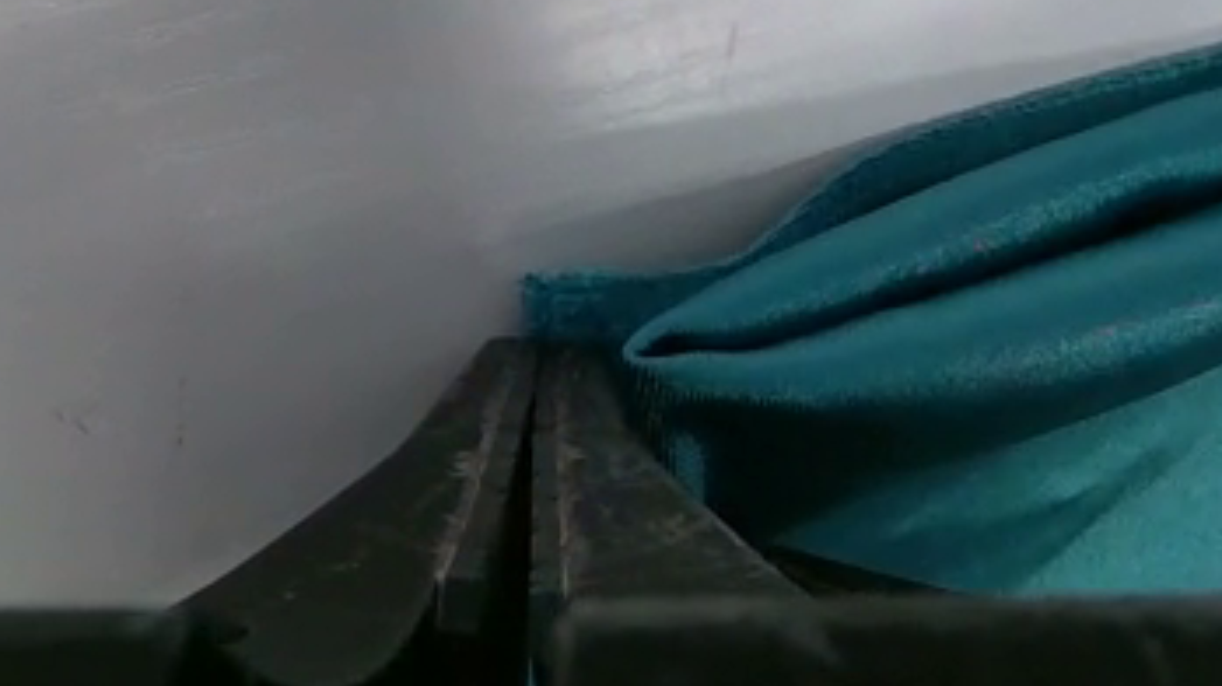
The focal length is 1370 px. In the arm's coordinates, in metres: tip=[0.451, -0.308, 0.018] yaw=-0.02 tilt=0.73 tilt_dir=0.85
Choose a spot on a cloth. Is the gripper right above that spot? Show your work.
Cloth: at (1199, 320)
Where the gripper would land: (524, 354)
Error right in the picture ≈ 0.077 m
Error up in the picture ≈ -0.002 m
Picture right, in the arm's axes = (cos(yaw), sin(yaw)) = (cos(-0.02), sin(-0.02)) = (1.000, -0.020)
Picture up, in the arm's axes = (-sin(yaw), cos(yaw)) = (0.020, 1.000)
Move = error right * picture right + error up * picture up = 0.077 * (1.000, -0.020) + (-0.002) * (0.020, 1.000) = (0.077, -0.004) m
New position = tip + move = (0.451, -0.308) + (0.077, -0.004) = (0.528, -0.312) m
Distance to move = sqrt(0.077^2 + (-0.004)^2) = 0.077 m
Lined up (within 0.02 m)? 0.077 >= 0.02, so no
